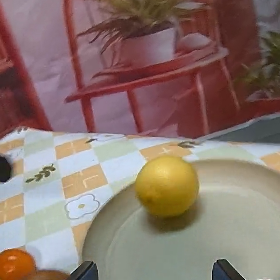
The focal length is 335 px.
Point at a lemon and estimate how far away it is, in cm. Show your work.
Pixel: (167, 185)
Edge pixels: (141, 204), (195, 168)
Size in the image = √((195 - 141)² + (204 - 168)²) = 65 px
True size ≈ 5.9 cm
Distance from the camera = focal length · true size / size in the image = 335 · 5.9 / 65 = 30.4 cm
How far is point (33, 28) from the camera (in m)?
0.710
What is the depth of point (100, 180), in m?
0.410
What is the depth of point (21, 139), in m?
0.599
